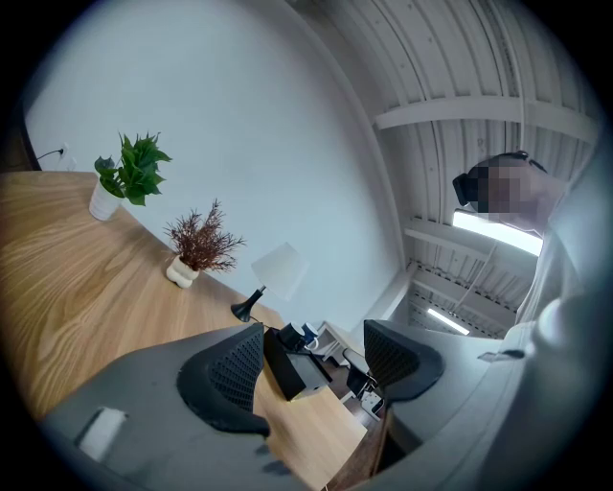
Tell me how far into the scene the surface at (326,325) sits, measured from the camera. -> about 184.7 cm
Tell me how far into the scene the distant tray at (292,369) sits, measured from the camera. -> about 36.3 cm
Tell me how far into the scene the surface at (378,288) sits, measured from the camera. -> about 233.3 cm
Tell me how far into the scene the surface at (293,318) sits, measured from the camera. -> about 150.9 cm
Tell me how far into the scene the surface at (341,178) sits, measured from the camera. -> about 132.0 cm
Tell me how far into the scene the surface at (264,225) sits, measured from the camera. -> about 107.6 cm
